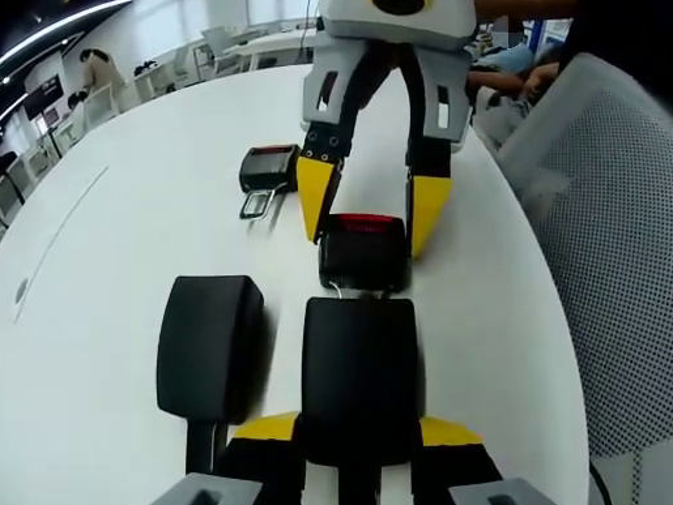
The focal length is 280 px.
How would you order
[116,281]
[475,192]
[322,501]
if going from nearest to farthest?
[322,501] → [116,281] → [475,192]

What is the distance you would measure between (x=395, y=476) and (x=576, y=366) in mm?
139

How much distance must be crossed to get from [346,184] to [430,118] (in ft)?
0.339

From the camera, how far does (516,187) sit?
0.841 ft

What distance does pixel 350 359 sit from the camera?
10.7cm

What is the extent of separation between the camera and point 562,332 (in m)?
0.136

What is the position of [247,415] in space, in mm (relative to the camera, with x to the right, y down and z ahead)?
(-47, 82, 119)

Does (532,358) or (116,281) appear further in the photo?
(116,281)

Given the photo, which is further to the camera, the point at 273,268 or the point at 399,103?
the point at 399,103

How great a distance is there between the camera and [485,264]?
173 millimetres

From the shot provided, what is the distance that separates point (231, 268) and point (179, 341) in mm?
70

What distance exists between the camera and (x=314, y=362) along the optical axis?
0.353ft

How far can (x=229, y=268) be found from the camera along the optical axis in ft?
0.584

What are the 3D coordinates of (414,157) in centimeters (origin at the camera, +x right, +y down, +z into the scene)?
(4.3, -5.4, 14.4)

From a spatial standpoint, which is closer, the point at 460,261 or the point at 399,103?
the point at 460,261

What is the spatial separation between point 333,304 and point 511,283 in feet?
0.420

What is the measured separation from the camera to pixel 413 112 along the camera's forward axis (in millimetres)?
147

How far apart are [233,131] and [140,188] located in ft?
0.447

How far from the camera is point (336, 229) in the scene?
0.164 metres

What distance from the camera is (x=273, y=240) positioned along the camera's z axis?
19.2 centimetres

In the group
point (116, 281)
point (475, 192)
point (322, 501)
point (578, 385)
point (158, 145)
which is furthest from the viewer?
point (158, 145)

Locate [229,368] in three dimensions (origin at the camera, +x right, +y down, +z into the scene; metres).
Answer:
(-0.049, 0.051, 0.111)

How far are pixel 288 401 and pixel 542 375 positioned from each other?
5.90 inches
